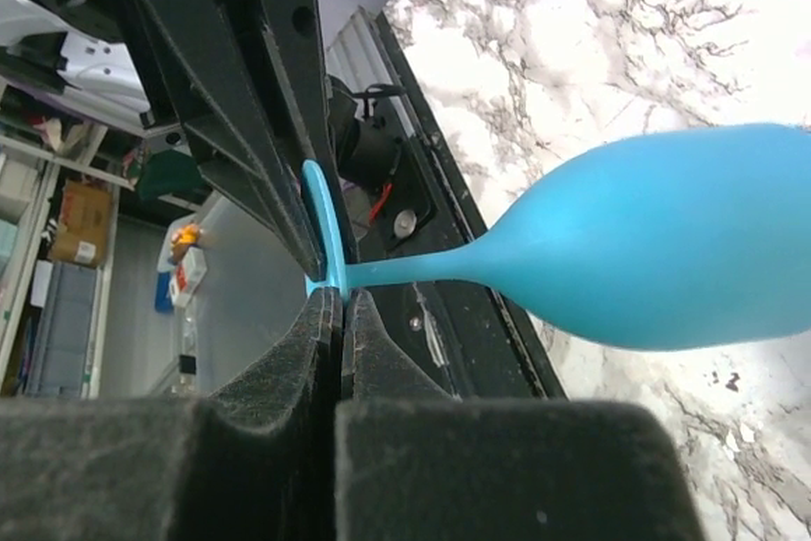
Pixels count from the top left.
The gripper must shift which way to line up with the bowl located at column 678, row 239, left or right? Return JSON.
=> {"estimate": "right"}
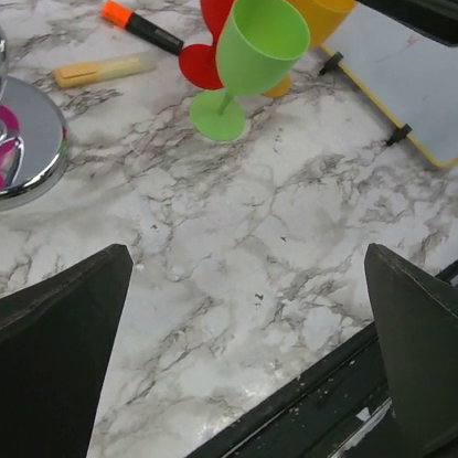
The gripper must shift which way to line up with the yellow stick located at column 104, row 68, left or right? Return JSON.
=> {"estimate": "left"}
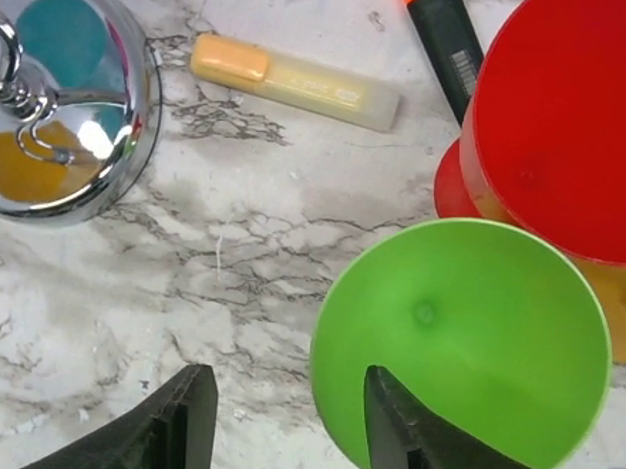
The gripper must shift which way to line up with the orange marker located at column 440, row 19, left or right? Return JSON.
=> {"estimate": "right"}
